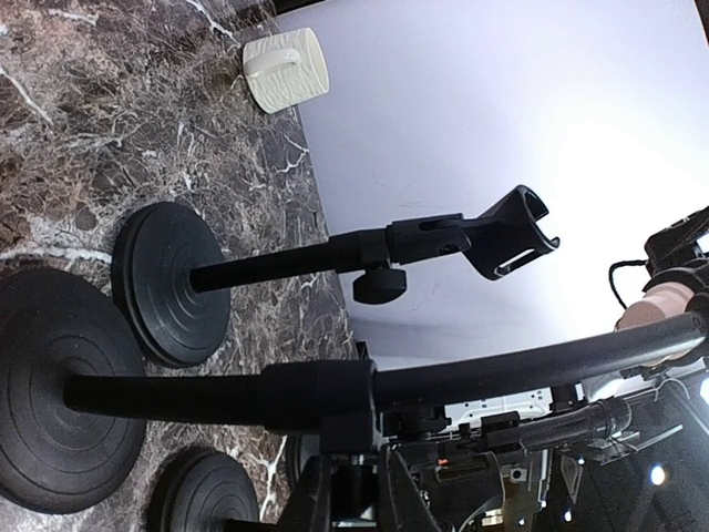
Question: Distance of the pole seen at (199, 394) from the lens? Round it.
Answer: 4 inches

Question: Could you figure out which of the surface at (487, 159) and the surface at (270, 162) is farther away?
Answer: the surface at (487, 159)

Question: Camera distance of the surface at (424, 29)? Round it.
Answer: 24 inches

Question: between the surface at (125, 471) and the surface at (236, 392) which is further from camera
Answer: the surface at (125, 471)

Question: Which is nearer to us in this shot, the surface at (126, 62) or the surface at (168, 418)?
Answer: the surface at (168, 418)

